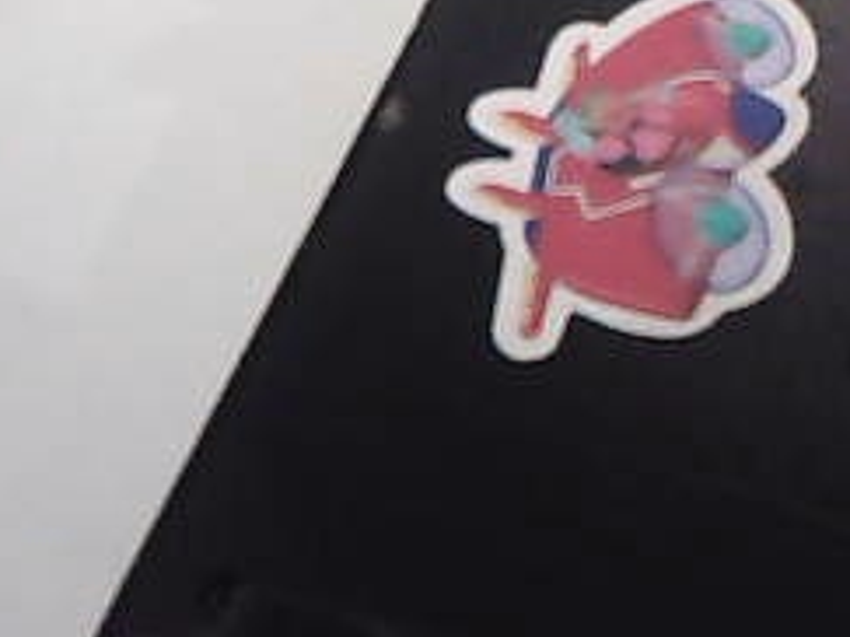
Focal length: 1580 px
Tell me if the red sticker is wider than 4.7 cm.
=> No
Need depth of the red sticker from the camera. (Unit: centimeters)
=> 15.8 cm
